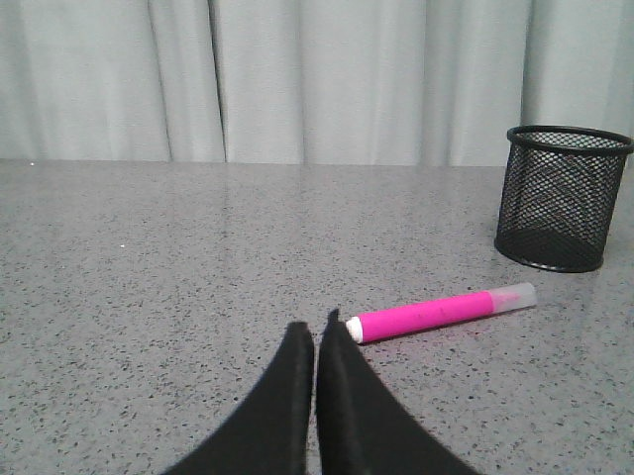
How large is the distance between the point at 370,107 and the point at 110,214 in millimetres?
348

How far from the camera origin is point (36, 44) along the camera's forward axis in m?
0.609

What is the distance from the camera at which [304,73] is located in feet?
2.126

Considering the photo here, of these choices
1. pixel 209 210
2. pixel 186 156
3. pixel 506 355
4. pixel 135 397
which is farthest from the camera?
pixel 186 156

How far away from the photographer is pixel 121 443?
21.4 cm

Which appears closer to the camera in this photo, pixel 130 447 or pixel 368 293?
pixel 130 447

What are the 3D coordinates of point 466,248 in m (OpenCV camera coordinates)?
(0.124, 0.026, 0.409)

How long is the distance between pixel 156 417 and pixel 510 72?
58.3cm

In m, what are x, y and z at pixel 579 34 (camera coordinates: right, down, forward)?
(0.325, -0.229, 0.613)

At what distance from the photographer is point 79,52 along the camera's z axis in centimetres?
60.7

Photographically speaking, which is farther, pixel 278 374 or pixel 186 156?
pixel 186 156

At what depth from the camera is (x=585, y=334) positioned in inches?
11.70

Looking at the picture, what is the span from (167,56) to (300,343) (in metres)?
0.588

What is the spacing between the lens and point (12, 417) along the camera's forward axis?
22.7 cm

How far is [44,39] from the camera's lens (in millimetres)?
606

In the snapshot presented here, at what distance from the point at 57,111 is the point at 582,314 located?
0.628 m

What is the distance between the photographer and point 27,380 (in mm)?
251

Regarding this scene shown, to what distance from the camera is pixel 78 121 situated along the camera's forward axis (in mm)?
636

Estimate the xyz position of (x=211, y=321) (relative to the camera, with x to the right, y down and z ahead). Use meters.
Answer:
(-0.066, 0.064, 0.303)

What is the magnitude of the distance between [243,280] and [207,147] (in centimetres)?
33.6

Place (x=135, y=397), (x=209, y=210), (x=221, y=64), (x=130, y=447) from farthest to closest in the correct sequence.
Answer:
(x=221, y=64) > (x=209, y=210) > (x=135, y=397) > (x=130, y=447)

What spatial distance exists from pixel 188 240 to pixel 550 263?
0.290 m

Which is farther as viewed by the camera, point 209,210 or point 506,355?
point 209,210
